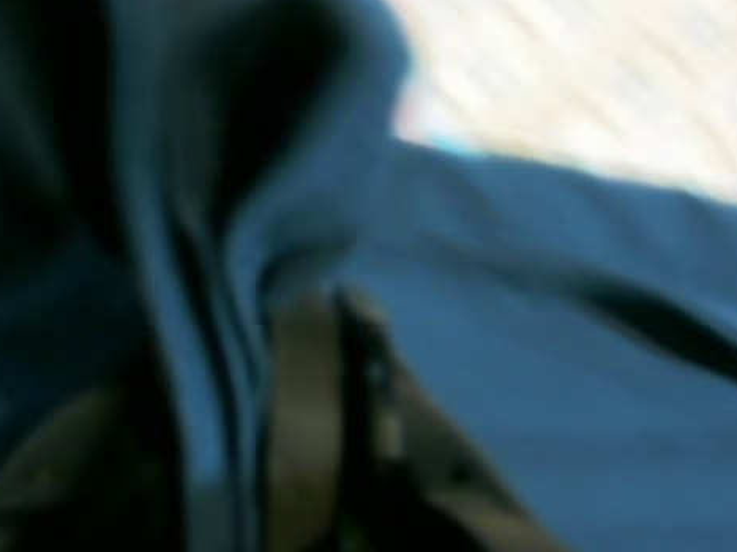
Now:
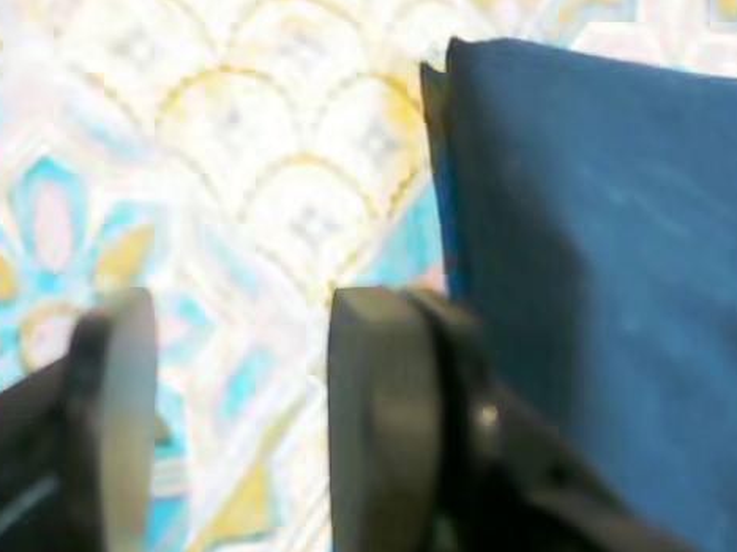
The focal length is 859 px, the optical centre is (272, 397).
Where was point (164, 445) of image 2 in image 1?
hidden
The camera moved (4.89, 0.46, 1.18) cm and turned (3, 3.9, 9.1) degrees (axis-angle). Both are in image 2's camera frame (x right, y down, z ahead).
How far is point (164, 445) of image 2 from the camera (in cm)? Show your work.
In image 1: hidden, so can't triangulate
Depth ≈ 18.6 cm
